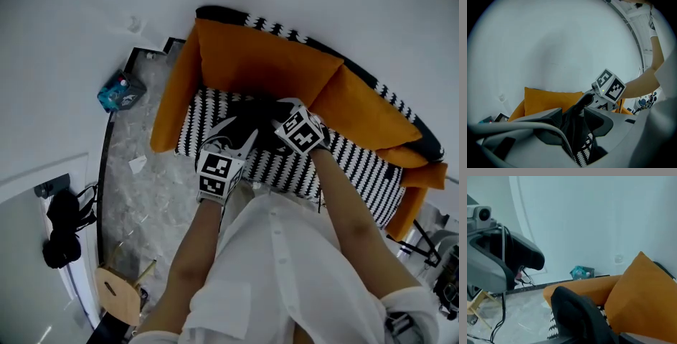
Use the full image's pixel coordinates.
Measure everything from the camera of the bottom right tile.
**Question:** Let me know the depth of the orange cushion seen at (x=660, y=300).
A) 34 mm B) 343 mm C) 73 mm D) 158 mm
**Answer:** D)

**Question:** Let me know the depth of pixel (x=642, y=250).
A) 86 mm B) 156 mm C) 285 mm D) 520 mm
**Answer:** D)

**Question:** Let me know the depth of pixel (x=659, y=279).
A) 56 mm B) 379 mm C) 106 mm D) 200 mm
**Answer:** D)

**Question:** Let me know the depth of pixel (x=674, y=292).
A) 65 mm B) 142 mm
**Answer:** B)

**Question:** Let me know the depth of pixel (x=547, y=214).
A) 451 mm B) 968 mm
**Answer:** B)

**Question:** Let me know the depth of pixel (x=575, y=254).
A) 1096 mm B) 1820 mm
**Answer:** A)

